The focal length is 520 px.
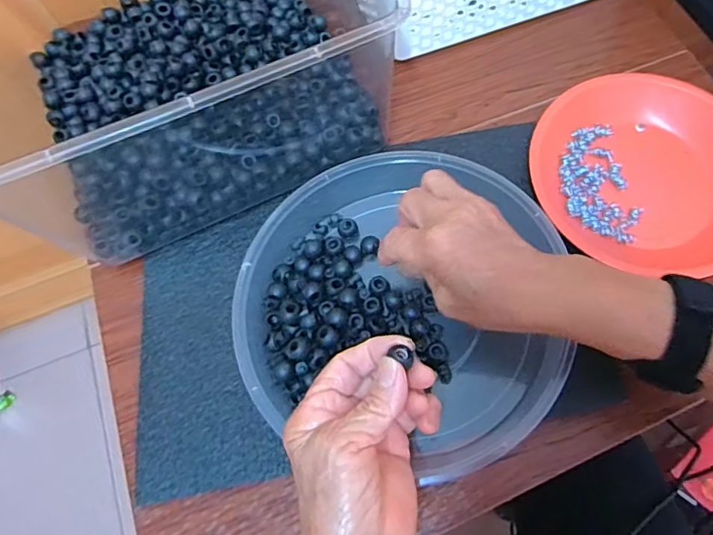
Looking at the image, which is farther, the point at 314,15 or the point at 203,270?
the point at 314,15

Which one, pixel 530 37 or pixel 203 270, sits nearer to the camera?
pixel 203 270

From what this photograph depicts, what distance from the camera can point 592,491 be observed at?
1.538 ft

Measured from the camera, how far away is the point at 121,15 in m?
0.52

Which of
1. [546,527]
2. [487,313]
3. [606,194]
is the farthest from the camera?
[546,527]

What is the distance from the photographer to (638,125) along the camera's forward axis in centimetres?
43.4

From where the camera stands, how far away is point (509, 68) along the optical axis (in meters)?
0.49

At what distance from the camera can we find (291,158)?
0.41m

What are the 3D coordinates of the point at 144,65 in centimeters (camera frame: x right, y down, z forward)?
(-18.3, -18.1, 49.1)

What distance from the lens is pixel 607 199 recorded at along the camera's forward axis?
410mm

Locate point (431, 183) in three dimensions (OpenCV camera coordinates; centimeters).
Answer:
(5.1, -5.6, 33.8)

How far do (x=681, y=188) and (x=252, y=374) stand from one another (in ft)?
1.24

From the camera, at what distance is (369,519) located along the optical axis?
0.26 m

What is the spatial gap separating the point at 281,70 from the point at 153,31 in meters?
0.26

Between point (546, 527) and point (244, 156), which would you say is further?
point (546, 527)

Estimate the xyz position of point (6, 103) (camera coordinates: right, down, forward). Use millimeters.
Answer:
(-357, -173, 599)

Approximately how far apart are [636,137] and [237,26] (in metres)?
0.38

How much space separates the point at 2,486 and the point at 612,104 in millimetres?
1163

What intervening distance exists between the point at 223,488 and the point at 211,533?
0.03 metres

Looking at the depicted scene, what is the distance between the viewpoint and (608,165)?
42.3cm

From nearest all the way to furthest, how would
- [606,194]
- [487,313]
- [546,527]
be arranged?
[487,313]
[606,194]
[546,527]

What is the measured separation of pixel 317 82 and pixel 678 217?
13.01 inches

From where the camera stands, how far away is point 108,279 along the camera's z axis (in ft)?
1.49
